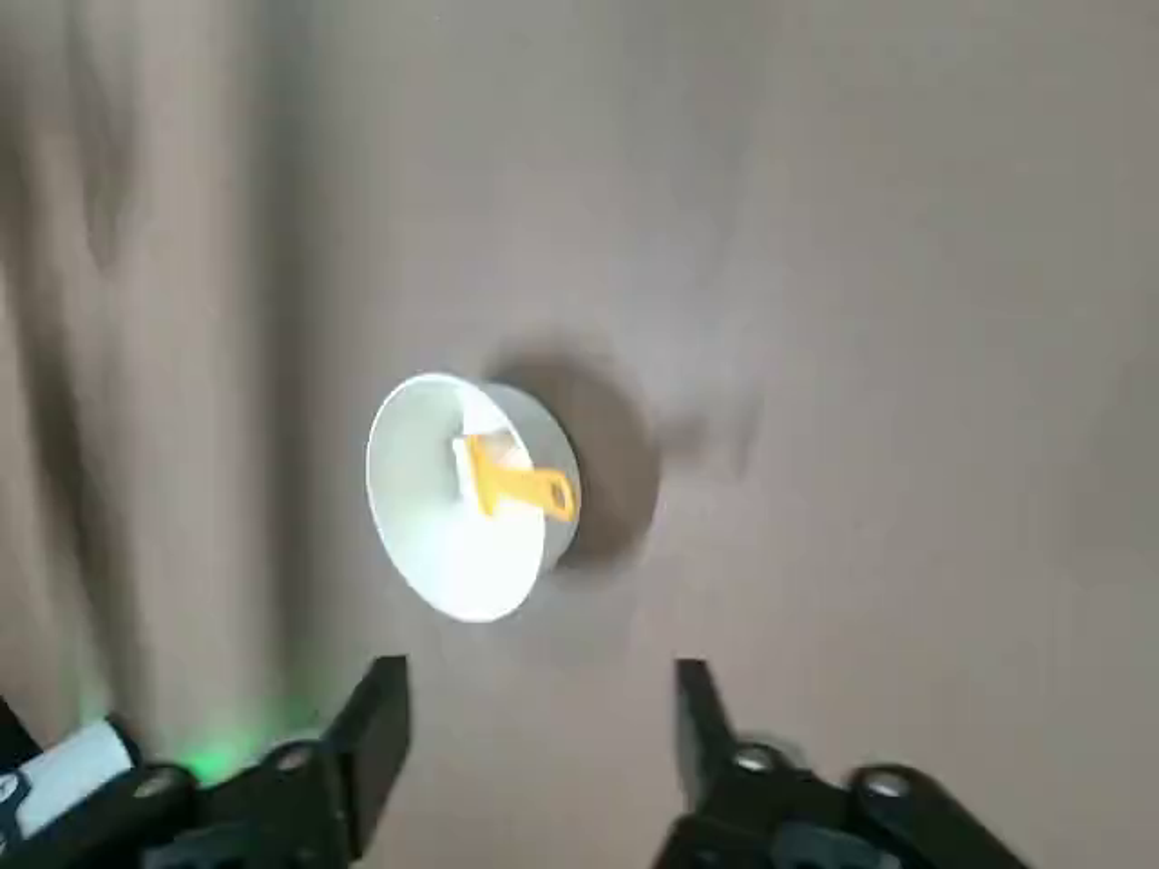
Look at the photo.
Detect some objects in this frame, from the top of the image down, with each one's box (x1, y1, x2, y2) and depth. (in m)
- white cup: [366, 373, 581, 623], 0.356 m
- yellow brush: [453, 433, 576, 521], 0.346 m

